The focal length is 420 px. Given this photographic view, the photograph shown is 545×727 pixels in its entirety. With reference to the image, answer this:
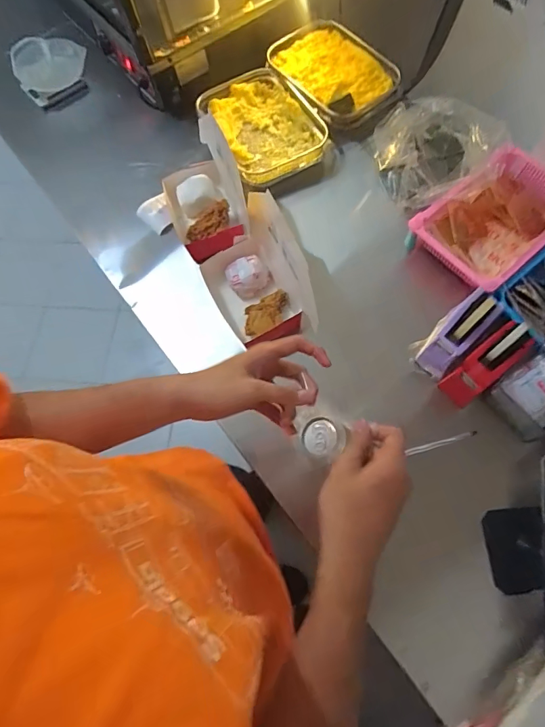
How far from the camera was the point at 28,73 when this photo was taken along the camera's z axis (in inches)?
38.65

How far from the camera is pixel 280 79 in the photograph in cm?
94.7

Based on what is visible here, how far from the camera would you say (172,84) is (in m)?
0.888

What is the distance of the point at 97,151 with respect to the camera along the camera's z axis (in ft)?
3.947

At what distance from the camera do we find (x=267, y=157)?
902 millimetres

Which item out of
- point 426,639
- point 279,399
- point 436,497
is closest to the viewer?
point 279,399

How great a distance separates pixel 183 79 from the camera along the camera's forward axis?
0.891 m

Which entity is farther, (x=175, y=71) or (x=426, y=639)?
(x=175, y=71)

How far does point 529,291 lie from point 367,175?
0.491m

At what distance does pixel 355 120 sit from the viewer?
902 millimetres

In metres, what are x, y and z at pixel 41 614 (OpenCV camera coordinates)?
(-0.107, 0.116, 0.217)

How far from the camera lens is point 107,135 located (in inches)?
44.21

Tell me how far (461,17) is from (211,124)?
59.8 centimetres

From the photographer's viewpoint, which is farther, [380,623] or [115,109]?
[115,109]

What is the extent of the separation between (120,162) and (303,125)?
0.579 m

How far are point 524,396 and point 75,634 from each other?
0.662 metres

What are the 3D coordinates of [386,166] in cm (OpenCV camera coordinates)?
(24.6, -42.4, 85.4)

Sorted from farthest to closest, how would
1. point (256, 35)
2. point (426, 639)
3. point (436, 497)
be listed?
point (256, 35) > point (436, 497) > point (426, 639)

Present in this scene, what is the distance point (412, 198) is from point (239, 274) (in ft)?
1.266

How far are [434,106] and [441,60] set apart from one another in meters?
0.242

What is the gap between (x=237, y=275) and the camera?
2.519 feet

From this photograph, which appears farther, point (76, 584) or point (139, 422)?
point (139, 422)

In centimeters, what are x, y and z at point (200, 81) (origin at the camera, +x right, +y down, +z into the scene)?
(-15.8, -63.1, 90.4)
